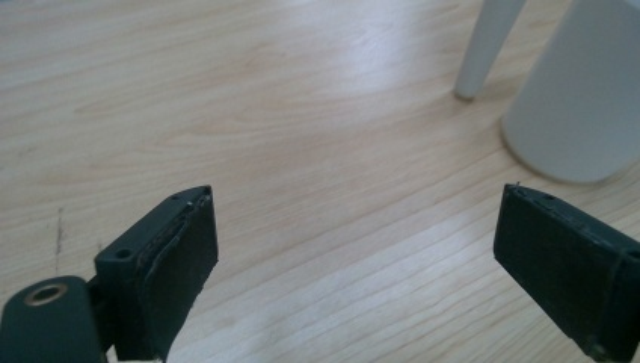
### From where the camera is, is the point at (554,313) the more distant one compared to the point at (405,248)?
nope

### From where the camera is, is the point at (76,121) the more distant one compared to the cup near (580,97)?
yep

### From where the camera is, is the point at (406,129) the more distant one compared to the point at (577,120)?
yep

### From this vantage point, how far off is the point at (283,65)? Use a full sentence.
The camera is separated from the point at (283,65) by 25 cm.

### Quick one: depth of the point at (150,83)? Use a full sentence.
In this image, the depth of the point at (150,83) is roughly 24 cm.

### How far would I have to move to get from the cup near (580,97) to the point at (406,129) in a straight line? Use a full sentence.
A string stretched from the cup near (580,97) to the point at (406,129) would measure 9 cm.

